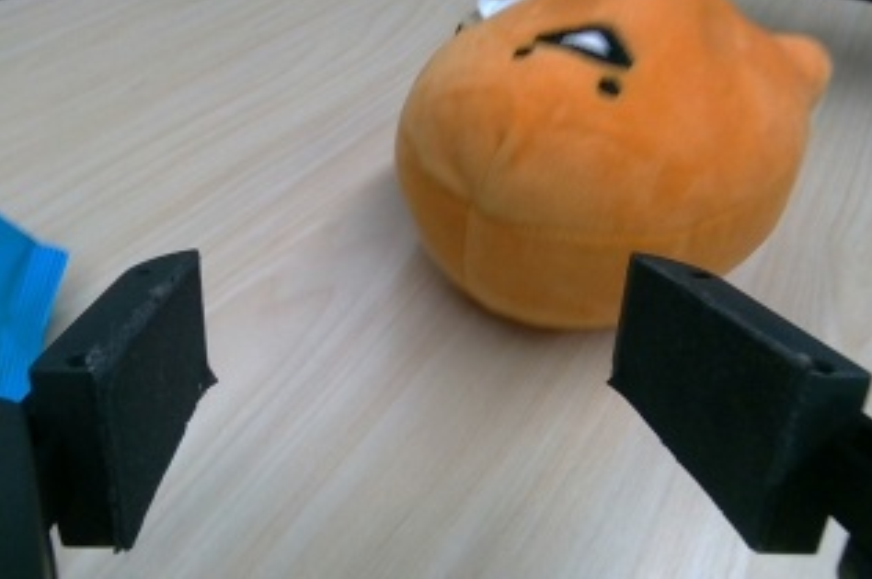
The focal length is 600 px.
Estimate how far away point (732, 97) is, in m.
0.163
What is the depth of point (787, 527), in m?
0.069
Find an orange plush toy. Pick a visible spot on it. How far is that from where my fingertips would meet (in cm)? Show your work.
Where the fingertips would meet: at (409, 288), depth: about 11.4 cm
Orange plush toy: at (605, 119), depth: about 15.4 cm
Ahead = object depth - fingertip depth = 15.4 - 11.4 = 4.0 cm
Right of the fingertips: about 5.4 cm
Down from the fingertips: about -4.1 cm
Straight-line distance = sqrt(ahead^2 + right^2 + down^2) = sqrt(4.0^2 + 5.4^2 + (-4.1)^2) = 7.9 cm
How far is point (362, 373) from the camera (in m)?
0.207
